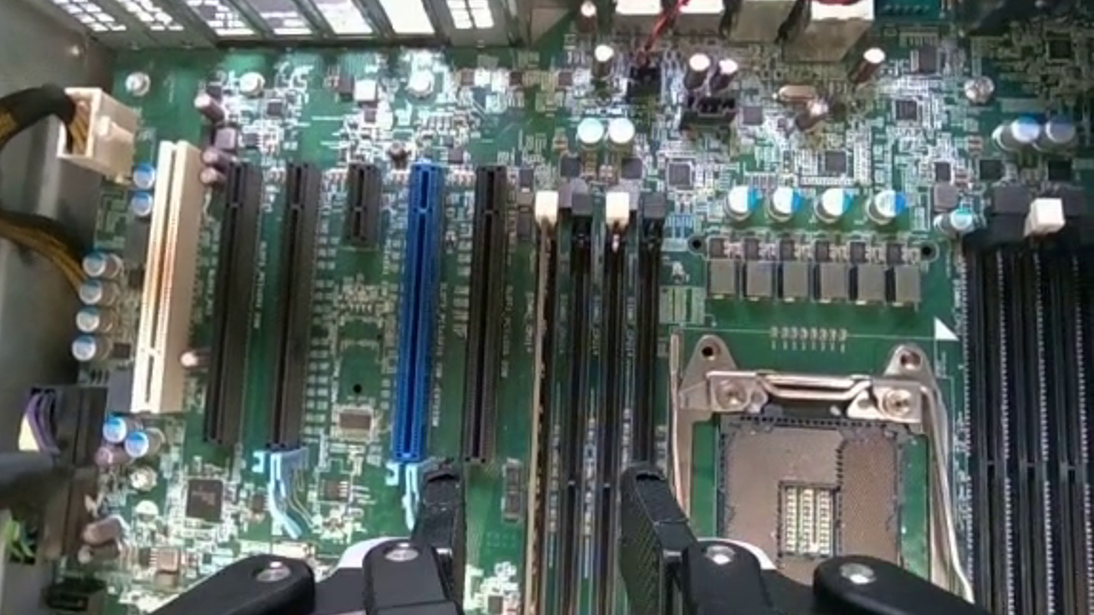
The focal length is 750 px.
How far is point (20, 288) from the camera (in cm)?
23.1
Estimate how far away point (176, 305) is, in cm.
23.6
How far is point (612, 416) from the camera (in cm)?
22.2
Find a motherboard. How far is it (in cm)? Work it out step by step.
Position in the image: (584, 254)
Edges: (108, 395), (1077, 316)
Size in pixels = sqrt((1077 - 108)^2 + (395 - 316)^2) = 972 px
Real size: about 29.2 cm
Depth = focal length * real size / size in pixels = 750 * 29.2 / 972 = 22.5 cm
